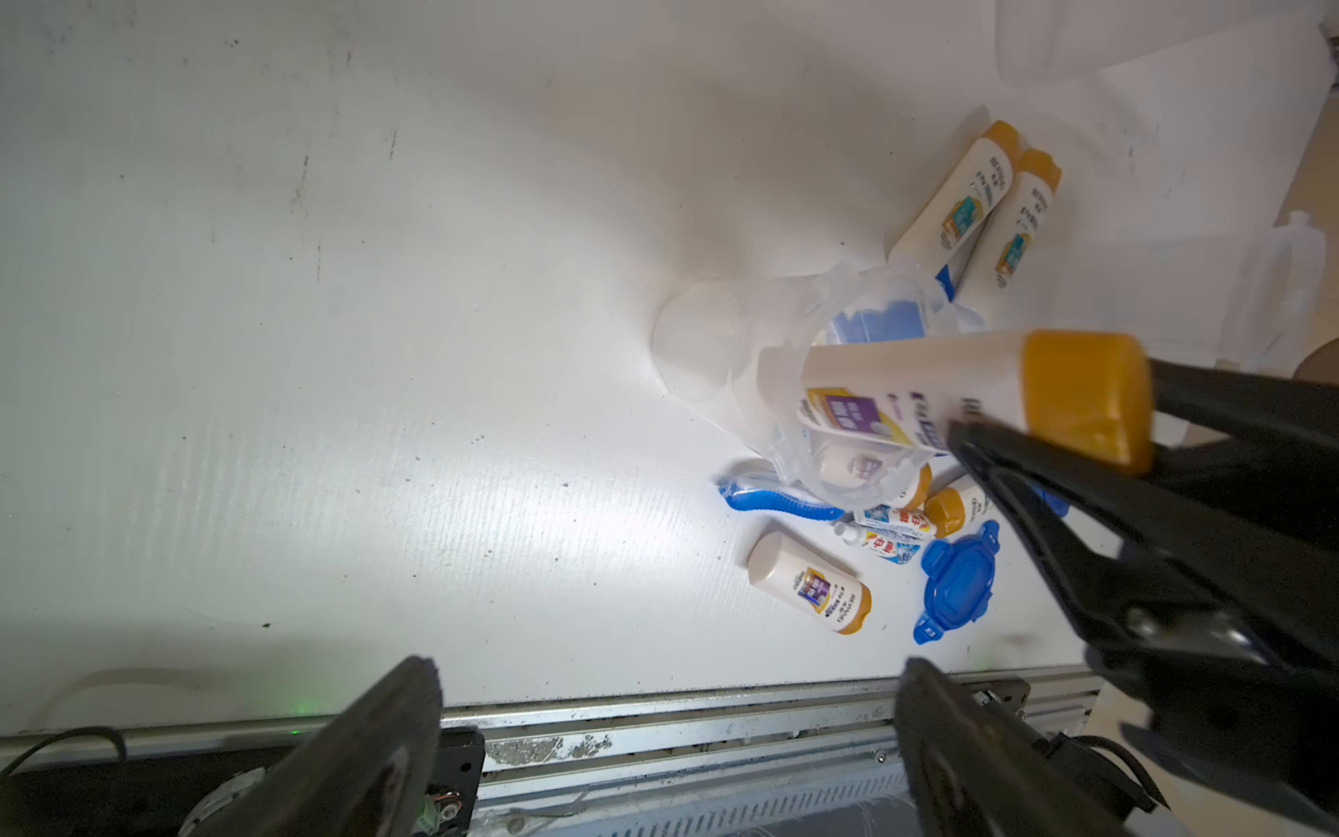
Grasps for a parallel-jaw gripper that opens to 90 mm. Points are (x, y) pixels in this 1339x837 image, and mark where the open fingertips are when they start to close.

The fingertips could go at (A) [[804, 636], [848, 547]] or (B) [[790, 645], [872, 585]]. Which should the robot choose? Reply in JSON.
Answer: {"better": "A", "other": "slips"}

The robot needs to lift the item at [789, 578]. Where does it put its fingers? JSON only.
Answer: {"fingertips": [[796, 623], [843, 552]]}

